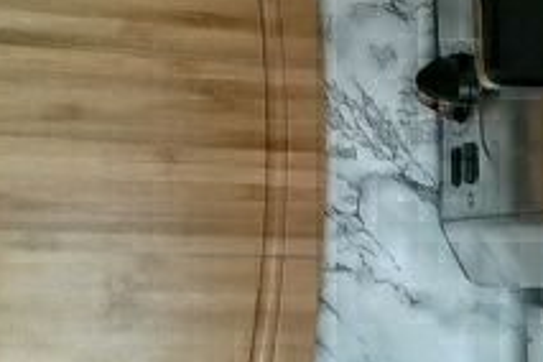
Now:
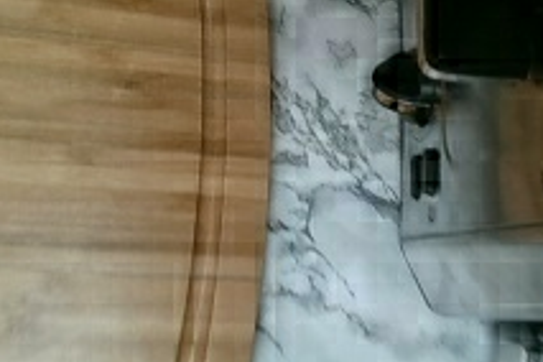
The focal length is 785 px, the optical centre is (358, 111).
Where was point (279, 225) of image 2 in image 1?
[333, 210]
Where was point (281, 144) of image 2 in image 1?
[333, 138]
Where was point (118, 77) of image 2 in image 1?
[193, 85]
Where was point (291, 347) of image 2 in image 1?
[348, 315]
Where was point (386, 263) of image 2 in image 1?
[427, 242]
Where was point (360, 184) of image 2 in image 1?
[403, 173]
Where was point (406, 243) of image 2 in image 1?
[447, 224]
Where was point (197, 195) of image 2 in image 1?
[265, 186]
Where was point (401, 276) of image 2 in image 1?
[442, 252]
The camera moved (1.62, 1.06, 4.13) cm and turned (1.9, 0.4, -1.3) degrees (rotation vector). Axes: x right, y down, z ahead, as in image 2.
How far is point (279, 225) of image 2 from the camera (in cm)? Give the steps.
In image 1: (333, 210)
Lens distortion: small
Corrected for the turn = (333, 210) rotated by (-1.9, -0.4, 1.3) degrees = (325, 236)
Shift in x = 325 − 279 = 46 px
Pixels from centre = 325 − 358 = -33 px
Depth = (focal length × move right − pixels from centre × move ahead) ÷ shift = (785 × 1.62 − (-33) × 4.13) ÷ 46 = (1271.7 − (-136.29)) ÷ 46 = 1407.99 ÷ 46 = 30.6 cm
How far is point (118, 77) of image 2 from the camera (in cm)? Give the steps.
In image 1: (193, 85)
Lens distortion: small
Corrected for the turn = (193, 85) rotated by (-1.9, -0.4, 1.3) degrees = (188, 107)
Shift in x = 188 − 118 = 70 px
Pixels from centre = 188 − 358 = -170 px
Depth = (focal length × move right − pixels from centre × move ahead) ÷ shift = (785 × 1.62 − (-170) × 4.13) ÷ 70 = (1271.7 − (-702.1)) ÷ 70 = 1973.8 ÷ 70 = 28.2 cm
